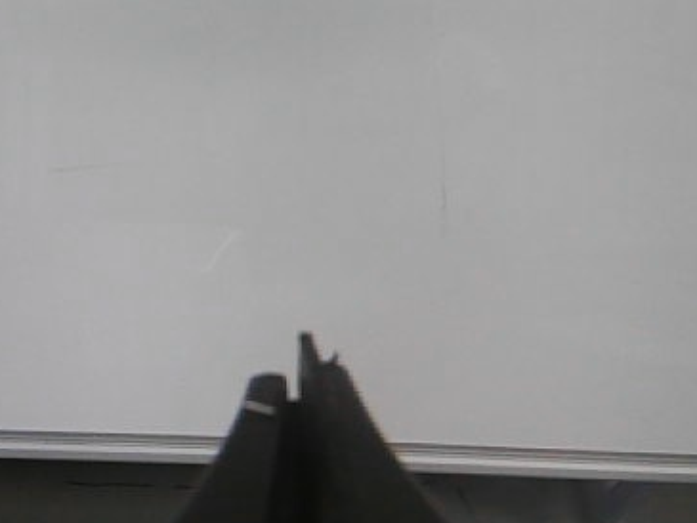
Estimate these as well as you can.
Is it the case that pixel (375,363) lies farther from the camera than pixel (329,126)? -> Yes.
How far away does pixel (302,140) sit from the point where this was shot? -> Around 425mm.
How far away does pixel (400,113) sit from the point where this was shot? -> Around 420mm.
50mm — is pixel (316,426) closer than that to the camera? -> No.
Could you estimate how far pixel (146,287) is from the camera? -> Around 463mm.
How much is the distance from pixel (400,113) to pixel (243,170)? -> Around 77mm.
Compute the norm of the vector from pixel (316,426) to pixel (375,363). -> Around 394mm.
Check whether the distance from the camera to pixel (243,170) exceeds 300mm. -> Yes.
